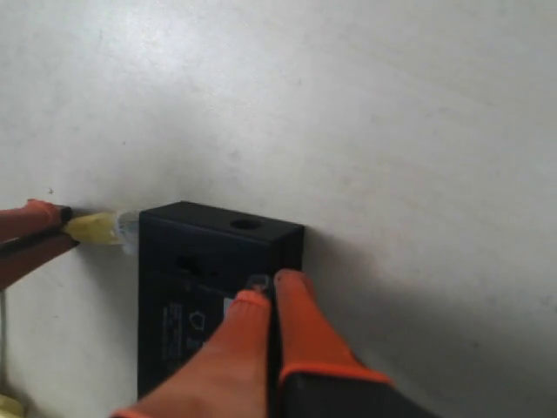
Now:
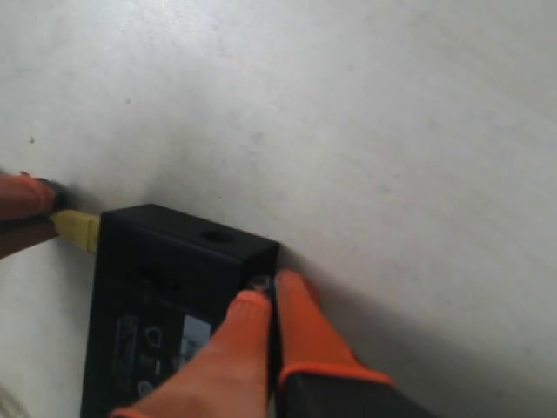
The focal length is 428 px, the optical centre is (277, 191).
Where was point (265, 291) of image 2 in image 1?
on the gripper
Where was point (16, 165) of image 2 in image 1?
hidden
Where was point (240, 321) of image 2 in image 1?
on the gripper
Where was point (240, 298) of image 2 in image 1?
on the gripper
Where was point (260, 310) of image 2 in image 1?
on the gripper
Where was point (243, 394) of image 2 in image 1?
on the gripper
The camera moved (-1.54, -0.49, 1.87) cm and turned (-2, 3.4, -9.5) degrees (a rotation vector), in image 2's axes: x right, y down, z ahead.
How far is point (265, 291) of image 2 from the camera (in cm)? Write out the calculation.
Match in image 1: it moves with the camera, so can't triangulate
Estimated depth ≈ 10.1 cm
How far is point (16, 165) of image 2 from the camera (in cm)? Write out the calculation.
Match in image 1: hidden, so can't triangulate
Estimated depth ≈ 17.9 cm
